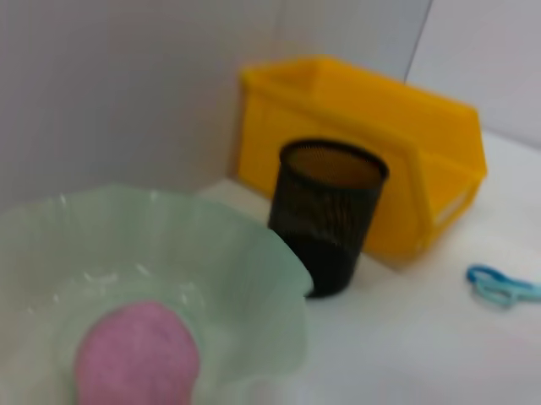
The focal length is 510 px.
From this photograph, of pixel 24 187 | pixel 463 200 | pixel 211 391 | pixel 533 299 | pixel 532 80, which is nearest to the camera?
pixel 211 391

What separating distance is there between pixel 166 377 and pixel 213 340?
0.283 ft

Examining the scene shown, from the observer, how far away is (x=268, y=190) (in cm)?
52.5

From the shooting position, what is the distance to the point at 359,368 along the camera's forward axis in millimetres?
347

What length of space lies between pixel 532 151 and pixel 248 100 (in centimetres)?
49.5

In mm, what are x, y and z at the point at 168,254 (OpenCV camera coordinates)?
(-72, 38, 389)

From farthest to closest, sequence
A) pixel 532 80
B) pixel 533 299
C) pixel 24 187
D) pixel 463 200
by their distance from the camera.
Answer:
pixel 532 80 → pixel 463 200 → pixel 533 299 → pixel 24 187

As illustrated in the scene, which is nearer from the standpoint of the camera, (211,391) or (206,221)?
(211,391)

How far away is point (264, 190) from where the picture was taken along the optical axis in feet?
1.740

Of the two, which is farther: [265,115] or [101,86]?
[265,115]

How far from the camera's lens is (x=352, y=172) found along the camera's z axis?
0.413m

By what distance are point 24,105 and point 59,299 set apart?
0.129 metres

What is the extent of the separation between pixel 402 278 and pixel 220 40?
0.257 metres

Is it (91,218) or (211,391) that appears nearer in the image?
(211,391)

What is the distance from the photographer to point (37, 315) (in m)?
0.334

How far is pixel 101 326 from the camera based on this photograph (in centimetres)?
27.4

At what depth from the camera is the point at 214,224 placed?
390mm

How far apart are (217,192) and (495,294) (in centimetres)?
27.0

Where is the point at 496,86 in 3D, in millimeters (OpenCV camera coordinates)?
(352, -180, 790)

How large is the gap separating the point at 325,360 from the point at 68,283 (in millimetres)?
183

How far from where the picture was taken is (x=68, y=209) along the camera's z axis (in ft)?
1.180

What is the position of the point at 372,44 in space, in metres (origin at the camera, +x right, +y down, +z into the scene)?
(0.145, -0.216, 0.696)

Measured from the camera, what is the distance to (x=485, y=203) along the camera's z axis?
593mm
